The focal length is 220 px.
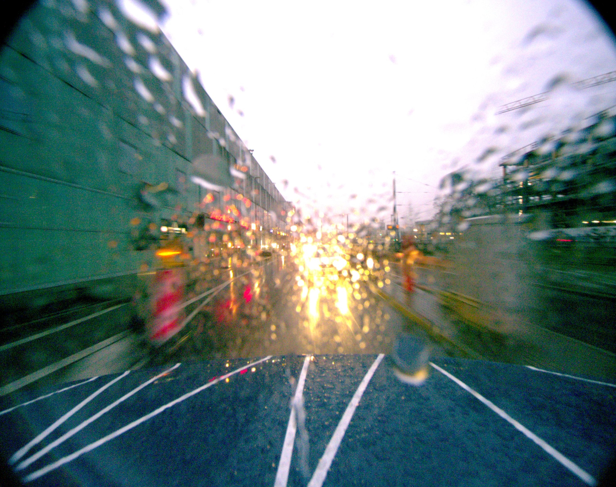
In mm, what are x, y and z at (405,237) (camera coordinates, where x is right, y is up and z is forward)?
(27029, 2310, 60733)

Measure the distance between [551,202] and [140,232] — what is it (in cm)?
6442

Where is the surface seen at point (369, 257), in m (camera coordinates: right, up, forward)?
(2.72, -0.53, 9.73)

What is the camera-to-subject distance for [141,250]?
13.7m

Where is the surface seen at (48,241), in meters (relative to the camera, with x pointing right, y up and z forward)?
(-10.87, 0.18, 9.03)

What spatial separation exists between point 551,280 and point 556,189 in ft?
168

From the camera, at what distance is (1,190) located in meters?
7.72

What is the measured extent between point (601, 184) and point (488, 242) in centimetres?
5376

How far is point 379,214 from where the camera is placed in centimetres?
3119

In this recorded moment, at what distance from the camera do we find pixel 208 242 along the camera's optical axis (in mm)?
22417

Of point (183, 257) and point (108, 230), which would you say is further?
point (183, 257)

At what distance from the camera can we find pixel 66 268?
381 inches

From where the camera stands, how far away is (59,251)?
940 centimetres

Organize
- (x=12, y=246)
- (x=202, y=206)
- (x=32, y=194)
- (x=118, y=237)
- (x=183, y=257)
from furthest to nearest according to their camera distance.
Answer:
1. (x=202, y=206)
2. (x=183, y=257)
3. (x=118, y=237)
4. (x=32, y=194)
5. (x=12, y=246)

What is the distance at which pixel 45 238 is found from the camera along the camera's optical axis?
891cm

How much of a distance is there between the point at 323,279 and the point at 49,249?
1170 centimetres

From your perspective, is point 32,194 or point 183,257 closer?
point 32,194

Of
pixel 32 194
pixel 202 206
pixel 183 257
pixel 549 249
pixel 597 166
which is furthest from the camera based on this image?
pixel 597 166

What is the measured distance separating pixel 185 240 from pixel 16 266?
35.5ft

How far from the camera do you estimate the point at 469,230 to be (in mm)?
60818

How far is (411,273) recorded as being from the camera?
613 centimetres

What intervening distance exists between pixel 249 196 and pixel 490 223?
1440 inches
